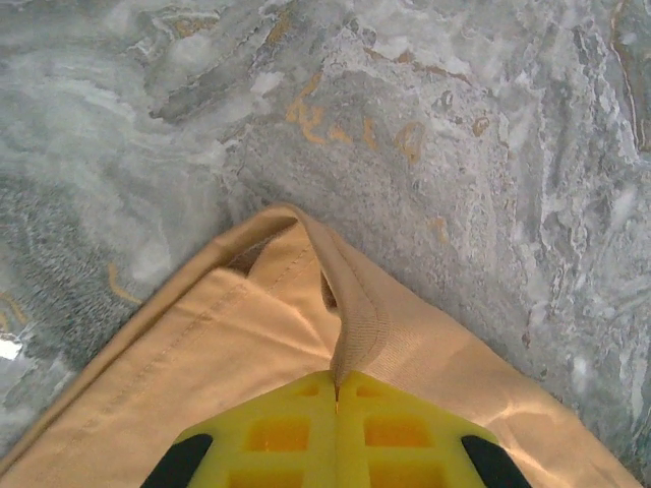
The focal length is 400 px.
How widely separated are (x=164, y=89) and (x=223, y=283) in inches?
2.73

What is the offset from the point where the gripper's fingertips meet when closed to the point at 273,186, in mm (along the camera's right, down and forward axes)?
(-23, -56, 55)

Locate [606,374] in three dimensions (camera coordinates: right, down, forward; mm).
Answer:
(184, 87, 262)

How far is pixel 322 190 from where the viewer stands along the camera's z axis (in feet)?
0.508

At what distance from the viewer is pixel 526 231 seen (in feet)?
0.648

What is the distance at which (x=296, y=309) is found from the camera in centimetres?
16.4

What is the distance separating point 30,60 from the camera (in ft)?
0.369

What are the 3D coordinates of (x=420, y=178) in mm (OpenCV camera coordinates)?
(38, -28, 168)

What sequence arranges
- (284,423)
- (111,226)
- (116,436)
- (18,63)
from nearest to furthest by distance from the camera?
(284,423)
(18,63)
(111,226)
(116,436)

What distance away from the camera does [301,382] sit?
8.3 cm

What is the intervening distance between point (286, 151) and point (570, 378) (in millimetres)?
230

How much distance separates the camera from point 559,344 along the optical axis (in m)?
0.235

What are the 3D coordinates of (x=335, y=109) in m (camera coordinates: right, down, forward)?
(0.002, -0.050, 0.146)

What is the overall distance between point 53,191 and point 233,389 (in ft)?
0.325

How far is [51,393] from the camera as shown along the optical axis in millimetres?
144

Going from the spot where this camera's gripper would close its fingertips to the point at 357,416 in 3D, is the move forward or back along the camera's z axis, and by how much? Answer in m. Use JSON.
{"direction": "back", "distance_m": 0.024}

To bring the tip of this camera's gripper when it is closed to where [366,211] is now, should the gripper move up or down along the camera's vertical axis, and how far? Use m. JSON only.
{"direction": "up", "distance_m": 0.048}

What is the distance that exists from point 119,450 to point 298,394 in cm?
12.4

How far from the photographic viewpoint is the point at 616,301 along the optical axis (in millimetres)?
241

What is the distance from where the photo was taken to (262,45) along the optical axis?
13.2 cm

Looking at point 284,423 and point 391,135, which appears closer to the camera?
point 284,423

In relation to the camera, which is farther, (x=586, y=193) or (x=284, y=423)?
(x=586, y=193)

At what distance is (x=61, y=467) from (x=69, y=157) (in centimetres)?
11.9

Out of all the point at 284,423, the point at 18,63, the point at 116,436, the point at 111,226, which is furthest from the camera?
the point at 116,436

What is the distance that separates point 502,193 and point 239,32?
0.432 feet

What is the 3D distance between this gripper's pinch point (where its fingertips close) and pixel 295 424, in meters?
0.023

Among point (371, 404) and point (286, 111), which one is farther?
point (286, 111)
